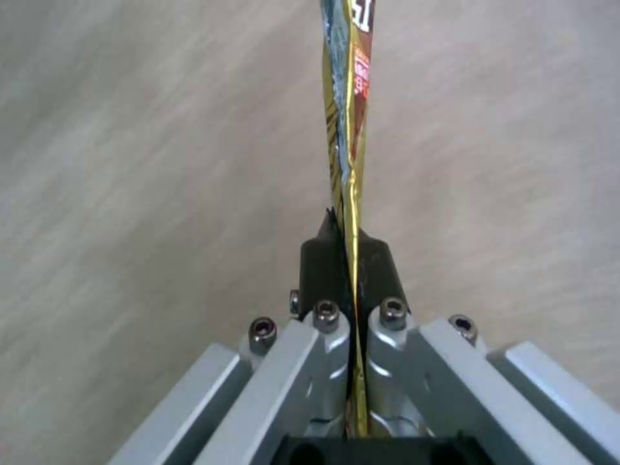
| closer one (the point at (486, 65), the brown-yellow snack wrapper at (348, 116)) | the brown-yellow snack wrapper at (348, 116) |
| sensor-to-point at (113, 107) distance | 9.2 in |
| camera range to the point at (112, 174) | 8.5 in |
| the brown-yellow snack wrapper at (348, 116) ↔ the point at (309, 159) distance | 5.7 in |
| depth reading for the point at (574, 351) | 9.9 in |
